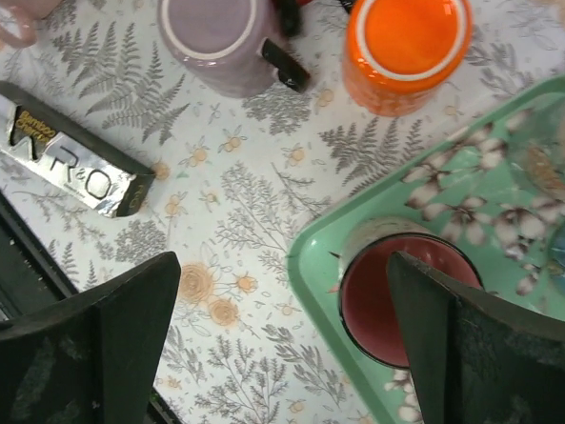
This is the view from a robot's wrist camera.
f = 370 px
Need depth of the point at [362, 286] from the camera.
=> 0.226 m, roughly.
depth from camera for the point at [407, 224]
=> Around 0.297 m.
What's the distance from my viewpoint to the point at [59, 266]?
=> Looks like 0.395 m.
